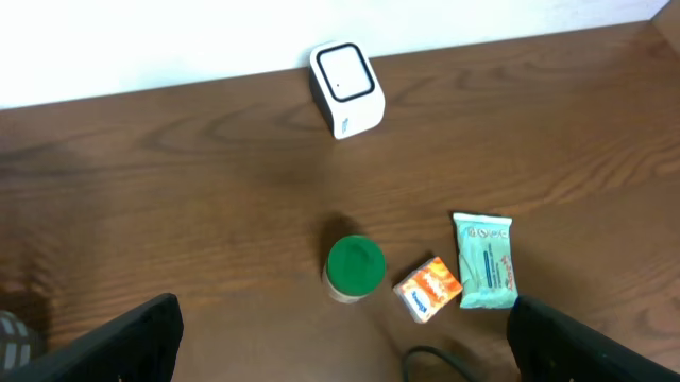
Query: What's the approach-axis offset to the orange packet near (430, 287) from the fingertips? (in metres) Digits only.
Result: 0.271
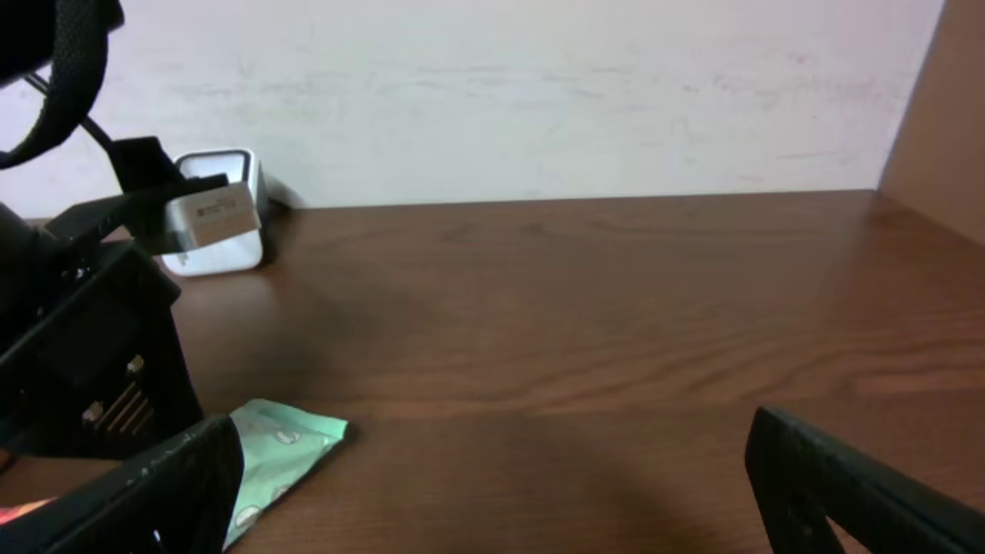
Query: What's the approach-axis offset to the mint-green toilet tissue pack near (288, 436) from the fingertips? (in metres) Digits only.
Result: 0.135
